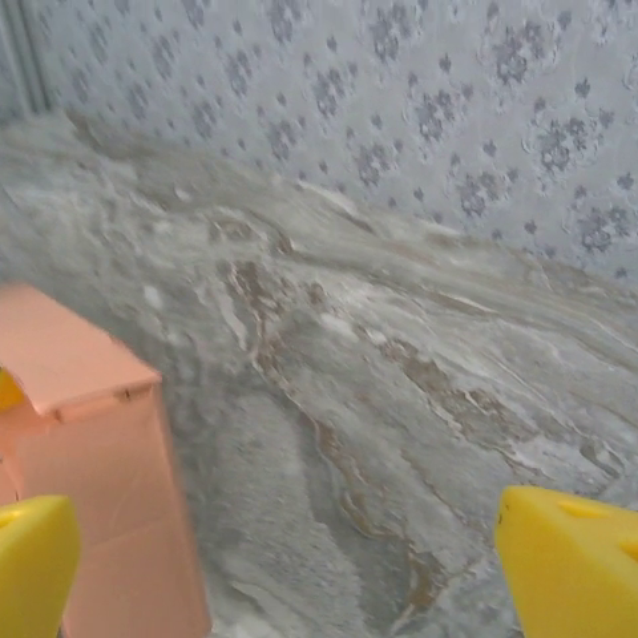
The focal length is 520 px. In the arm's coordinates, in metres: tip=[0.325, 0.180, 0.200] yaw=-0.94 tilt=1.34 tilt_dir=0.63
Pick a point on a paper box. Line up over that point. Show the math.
Paper box: pixel (108, 465)
Spot straight below the gripper: below the picture
Offset right in the picture ≈ -0.050 m
Offset up in the picture ≈ 0.039 m
Picture right, in the arm's axes = (cos(yaw), sin(yaw)) = (cos(-0.94), sin(-0.94)) = (0.590, -0.808)
Picture up, in the arm's axes = (-sin(yaw), cos(yaw)) = (0.808, 0.590)
Move = offset right * picture right + offset up * picture up = -0.050 * (0.590, -0.808) + 0.039 * (0.808, 0.590) = (0.002, 0.063) m
Target = tip + move = (0.325, 0.180) + (0.002, 0.063) = (0.327, 0.243) m
Distance to move = sqrt(0.002^2 + 0.063^2) = 0.063 m
Lined up before the move (within 0.02 m)? 0.063 >= 0.02, so no
